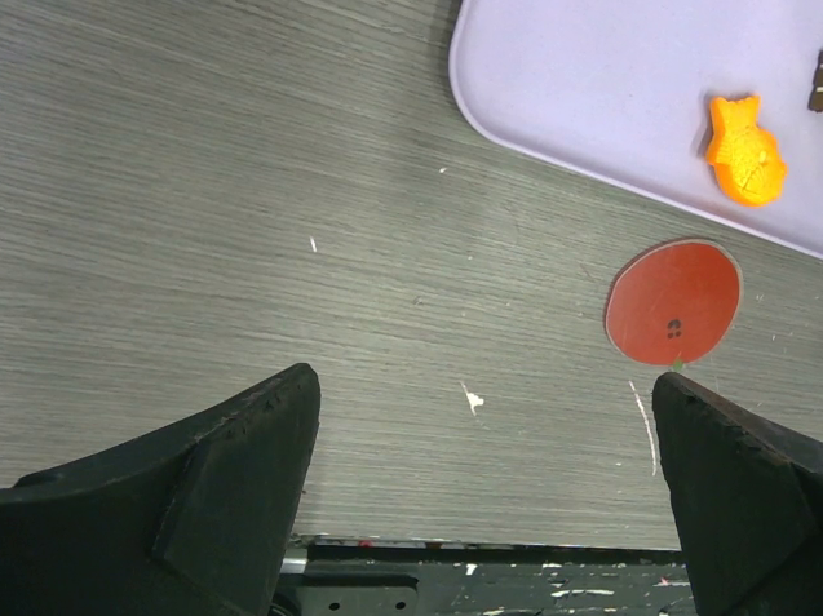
<question>Let me know the length of the fish-shaped sweet @ (740,154). Report lengths in centimeters. Round it. Answer in JSON.</question>
<answer>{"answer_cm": 6}</answer>
